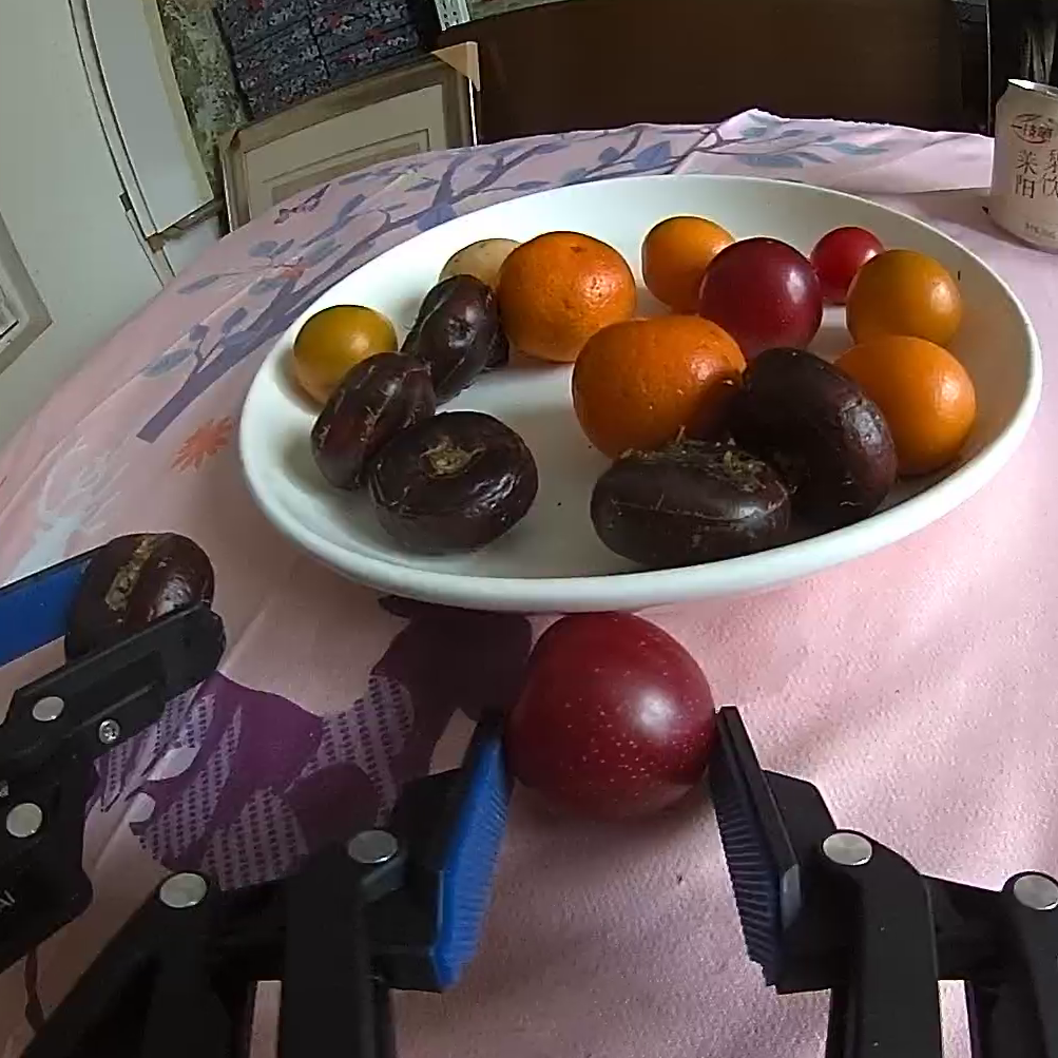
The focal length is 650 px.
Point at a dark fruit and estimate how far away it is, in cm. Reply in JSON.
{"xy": [453, 483], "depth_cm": 14.9}
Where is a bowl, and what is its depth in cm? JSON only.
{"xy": [283, 483], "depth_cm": 15.7}
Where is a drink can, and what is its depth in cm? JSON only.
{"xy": [1051, 135], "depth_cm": 21.4}
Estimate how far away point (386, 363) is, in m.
0.16
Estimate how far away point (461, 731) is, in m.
0.14
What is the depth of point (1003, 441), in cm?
12.0
